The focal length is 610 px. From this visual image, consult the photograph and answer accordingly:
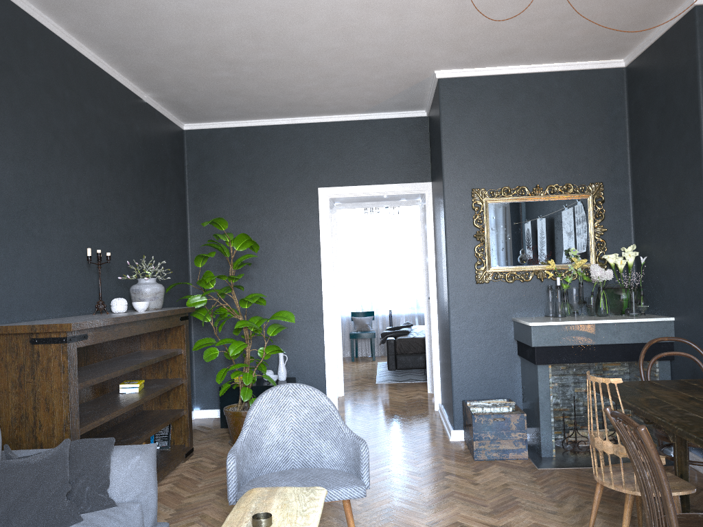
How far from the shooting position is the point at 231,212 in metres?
6.21

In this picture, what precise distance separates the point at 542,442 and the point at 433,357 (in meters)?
1.84

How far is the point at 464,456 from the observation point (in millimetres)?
4459

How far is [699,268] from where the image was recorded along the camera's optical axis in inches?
153

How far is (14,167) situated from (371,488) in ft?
9.24

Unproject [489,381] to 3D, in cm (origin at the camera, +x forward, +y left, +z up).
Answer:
(492, -111, -88)

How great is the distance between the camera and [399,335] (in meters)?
8.17

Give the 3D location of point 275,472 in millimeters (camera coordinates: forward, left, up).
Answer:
(2930, 365, -959)

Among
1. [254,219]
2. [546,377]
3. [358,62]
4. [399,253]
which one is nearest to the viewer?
[546,377]

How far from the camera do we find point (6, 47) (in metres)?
3.30

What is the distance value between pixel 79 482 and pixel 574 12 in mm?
3891

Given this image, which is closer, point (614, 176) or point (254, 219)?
point (614, 176)

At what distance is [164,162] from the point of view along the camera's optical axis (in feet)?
18.5

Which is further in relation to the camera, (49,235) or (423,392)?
(423,392)

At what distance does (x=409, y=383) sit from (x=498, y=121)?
3.86 metres

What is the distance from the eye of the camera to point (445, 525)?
3233 mm

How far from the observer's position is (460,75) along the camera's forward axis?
195 inches

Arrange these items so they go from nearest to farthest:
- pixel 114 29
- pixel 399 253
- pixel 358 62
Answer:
pixel 114 29 → pixel 358 62 → pixel 399 253

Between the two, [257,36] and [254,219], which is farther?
[254,219]

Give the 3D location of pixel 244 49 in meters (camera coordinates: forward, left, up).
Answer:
(4.34, 0.77, 1.59)

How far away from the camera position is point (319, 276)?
20.2ft

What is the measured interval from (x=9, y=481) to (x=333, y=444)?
1389mm

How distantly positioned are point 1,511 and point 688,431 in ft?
8.05
